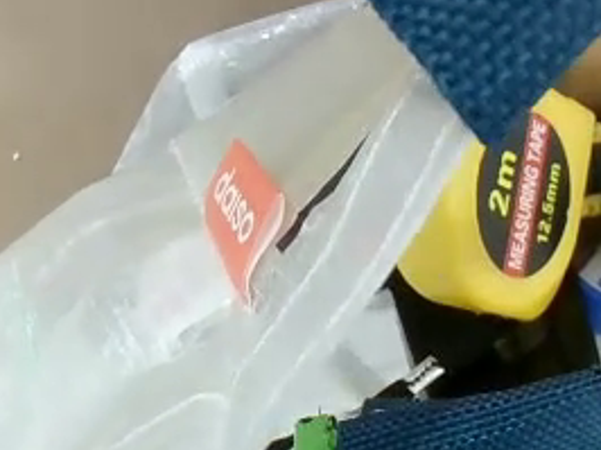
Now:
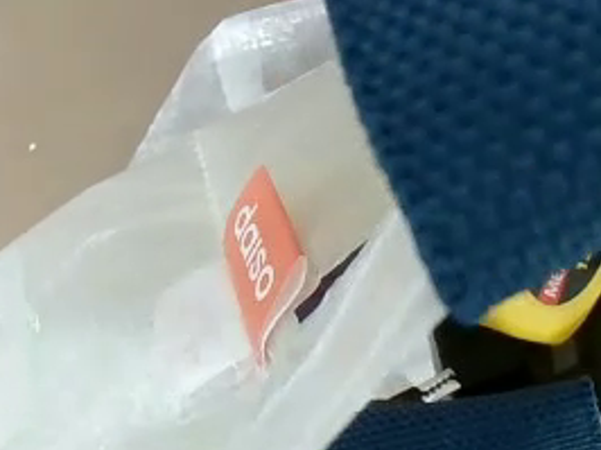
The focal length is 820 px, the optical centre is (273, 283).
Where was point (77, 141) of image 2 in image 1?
[56, 145]
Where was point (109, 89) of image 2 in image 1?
[85, 96]
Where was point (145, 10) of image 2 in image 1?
[119, 21]
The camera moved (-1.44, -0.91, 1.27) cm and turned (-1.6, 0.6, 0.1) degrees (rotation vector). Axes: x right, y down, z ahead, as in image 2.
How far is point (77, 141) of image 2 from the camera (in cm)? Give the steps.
Match in image 1: (56, 145)
Lens distortion: too large to triangulate
Estimated depth ≈ 26.4 cm
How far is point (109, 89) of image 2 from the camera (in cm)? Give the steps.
Match in image 1: (85, 96)
Lens distortion: too large to triangulate
Estimated depth ≈ 25.7 cm
